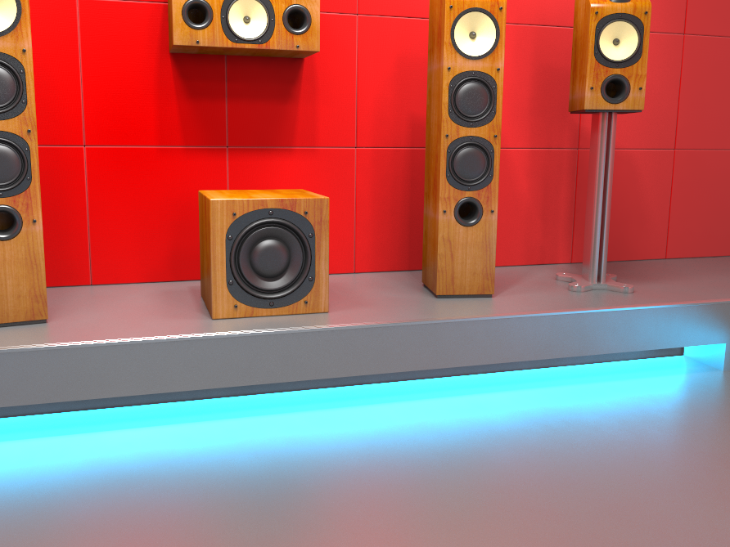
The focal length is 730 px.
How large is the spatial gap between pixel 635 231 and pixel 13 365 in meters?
2.61

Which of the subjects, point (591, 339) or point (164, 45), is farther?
point (164, 45)

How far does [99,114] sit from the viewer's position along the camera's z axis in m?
2.51

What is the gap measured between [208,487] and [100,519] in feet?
0.80

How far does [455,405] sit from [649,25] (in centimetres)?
144

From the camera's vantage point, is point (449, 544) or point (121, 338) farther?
point (121, 338)

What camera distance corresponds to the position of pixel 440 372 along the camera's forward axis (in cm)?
244

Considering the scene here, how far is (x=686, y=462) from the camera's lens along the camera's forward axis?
1.83 meters

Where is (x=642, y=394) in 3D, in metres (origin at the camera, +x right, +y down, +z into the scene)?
(0.87, 0.38, 2.31)

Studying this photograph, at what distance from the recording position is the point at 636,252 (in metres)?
3.32

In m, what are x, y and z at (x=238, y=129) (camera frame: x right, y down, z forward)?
(-0.47, -0.53, 2.67)

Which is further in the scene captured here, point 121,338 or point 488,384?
point 488,384

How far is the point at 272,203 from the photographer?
2143 millimetres

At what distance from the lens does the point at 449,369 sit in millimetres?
2455

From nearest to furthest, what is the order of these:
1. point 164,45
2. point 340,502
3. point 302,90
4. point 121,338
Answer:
point 340,502 → point 121,338 → point 164,45 → point 302,90

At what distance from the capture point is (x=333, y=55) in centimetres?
273

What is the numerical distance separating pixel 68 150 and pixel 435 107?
50.5 inches

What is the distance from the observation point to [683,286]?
275 cm

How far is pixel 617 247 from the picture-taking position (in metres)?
3.28

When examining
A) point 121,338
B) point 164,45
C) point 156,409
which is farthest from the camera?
point 164,45

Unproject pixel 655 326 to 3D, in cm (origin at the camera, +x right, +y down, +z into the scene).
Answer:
(97, 18, 244)

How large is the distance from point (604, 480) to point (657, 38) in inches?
86.2

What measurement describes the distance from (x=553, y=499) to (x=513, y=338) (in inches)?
28.0
